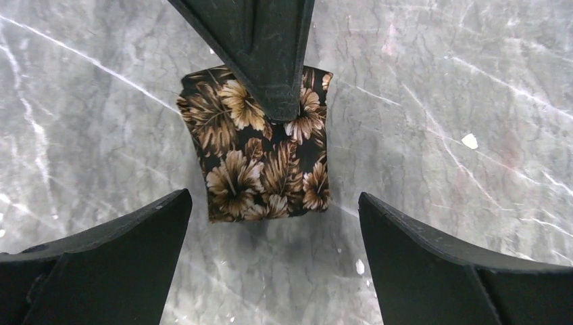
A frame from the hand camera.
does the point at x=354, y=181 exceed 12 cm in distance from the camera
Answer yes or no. Yes.
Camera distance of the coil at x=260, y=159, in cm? Depth: 13.2 cm.
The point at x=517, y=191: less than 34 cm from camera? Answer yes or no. Yes.
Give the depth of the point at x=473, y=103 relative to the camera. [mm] The depth is 190 mm.
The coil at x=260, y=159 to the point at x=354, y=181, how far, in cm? 7.6 cm
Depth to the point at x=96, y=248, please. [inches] I'd estimate 3.0 in.
